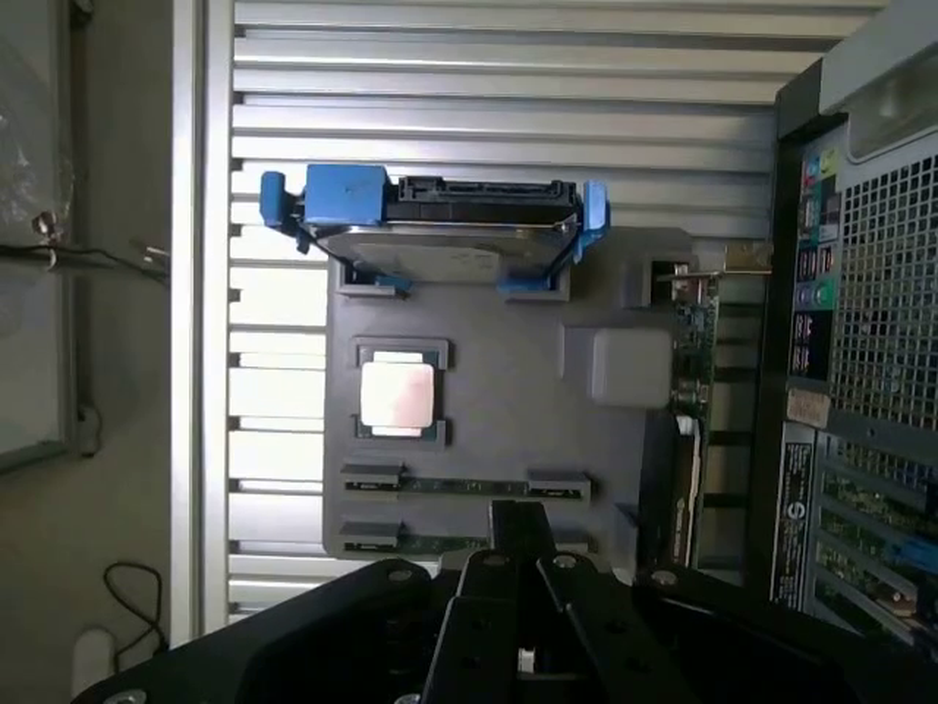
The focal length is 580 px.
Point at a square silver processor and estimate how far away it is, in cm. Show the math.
Location: (396, 387)
Opposite edges: (397, 363), (397, 436)
Size in the image = 436 − 363 = 73 px
Real size ≈ 4.3 cm
Distance from the camera = focal length × real size ÷ size in the image = 580 × 4.3 ÷ 73 = 34.2 cm
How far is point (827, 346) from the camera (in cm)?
29.6
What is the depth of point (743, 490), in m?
0.352
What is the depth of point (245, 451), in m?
0.361
